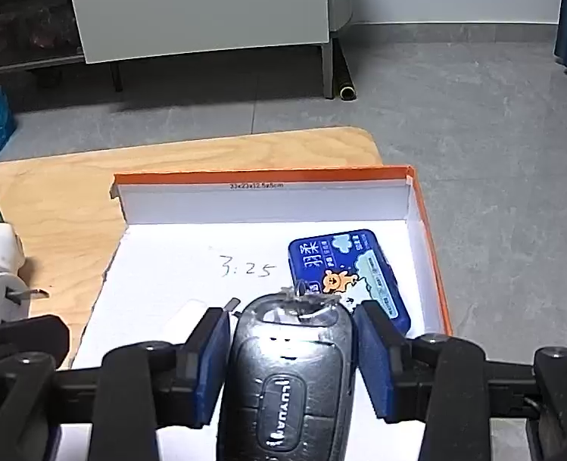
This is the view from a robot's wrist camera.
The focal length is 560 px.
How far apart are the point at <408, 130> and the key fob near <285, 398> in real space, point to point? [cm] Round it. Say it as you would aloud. One hundred twenty-four centimetres
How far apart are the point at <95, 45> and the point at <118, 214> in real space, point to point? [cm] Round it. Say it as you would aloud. Ninety-five centimetres
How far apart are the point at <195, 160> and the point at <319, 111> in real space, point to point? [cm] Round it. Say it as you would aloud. Ninety centimetres
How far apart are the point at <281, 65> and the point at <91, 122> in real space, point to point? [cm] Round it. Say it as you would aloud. Fifty-seven centimetres
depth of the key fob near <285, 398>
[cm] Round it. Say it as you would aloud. Twelve centimetres
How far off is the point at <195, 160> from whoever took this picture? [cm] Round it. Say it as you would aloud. Fifty-two centimetres
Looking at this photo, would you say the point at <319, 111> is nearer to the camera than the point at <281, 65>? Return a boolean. True
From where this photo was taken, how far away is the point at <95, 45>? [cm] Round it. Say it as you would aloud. One hundred twenty-five centimetres
